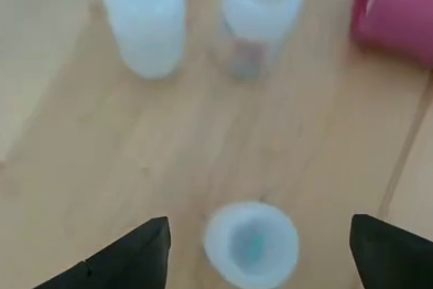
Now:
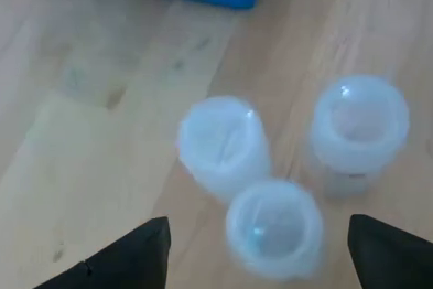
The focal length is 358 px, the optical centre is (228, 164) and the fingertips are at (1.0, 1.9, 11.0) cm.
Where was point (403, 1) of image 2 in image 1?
out of view
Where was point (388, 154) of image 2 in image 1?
[285, 22]
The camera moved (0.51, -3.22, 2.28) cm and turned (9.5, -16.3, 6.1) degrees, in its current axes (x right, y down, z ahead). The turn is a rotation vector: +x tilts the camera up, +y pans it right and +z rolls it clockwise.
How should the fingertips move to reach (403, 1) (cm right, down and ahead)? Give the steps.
Same point in image 1: out of view, so can't triangulate
Depth ≈ 19.8 cm
Right of the camera = (x − centre x) × depth / focal length = (403 − 228) × 19.8 / 358 = 9.7 cm
Down from the camera = (y − centre y) × depth / focal length = (1 − 164) × 19.8 / 358 = -9.0 cm
Offset = (right, down, depth) − fingertips = (9.7, -9.0, 19.8) − (1.0, 1.9, 11.0) = (8.7, -10.9, 8.8) cm
Would the fingertips close on that exact spot? no
